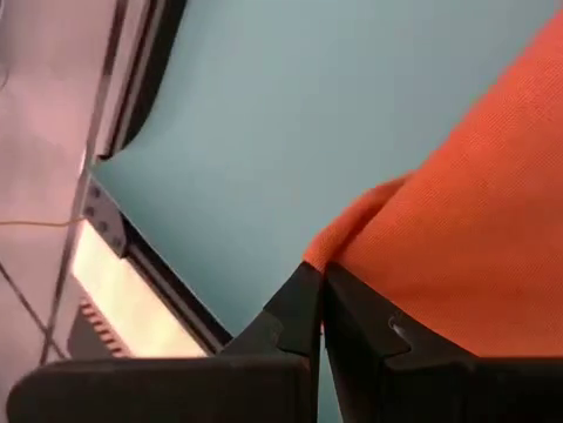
**Is the distance from the camera to the spot at pixel x=350, y=175 greater than the distance to the spot at pixel x=229, y=149? (Y/N)**
N.

**Pick the farther one: the spot at pixel x=287, y=388 or the spot at pixel x=228, y=182.**
The spot at pixel x=228, y=182.

**what's the gap in depth from the spot at pixel x=370, y=75 to the spot at pixel x=126, y=203**
0.119 meters.

**I'd like the distance from the camera to the spot at pixel x=436, y=29.**
0.183 meters.

**Kindly provide the distance between the spot at pixel x=229, y=149 and the spot at pixel x=126, y=203.**
0.120 meters.

**How far is the spot at pixel x=287, y=388 located from the spot at pixel x=370, y=75?**
0.196 meters.

**Let me check the distance from the spot at pixel x=436, y=29 to the spot at pixel x=350, y=175.**
0.085 meters.

